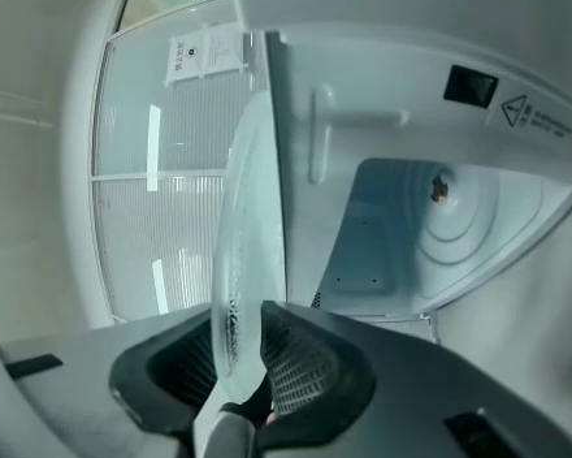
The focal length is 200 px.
* **the surface at [115, 73] depth from viewpoint:** 0.756 m
* **depth at the surface at [77, 138]:** 0.866 m
* **Euclidean distance the surface at [199, 80] to the surface at [156, 151]:** 0.456 m
* **range the surface at [77, 138] to the surface at [203, 276]:** 1.435 m
* **distance camera to the surface at [122, 282]:** 1.094 m
* **measured depth of the surface at [203, 276]:** 1.006 m
* **measured depth of the surface at [199, 80]:** 0.765 m
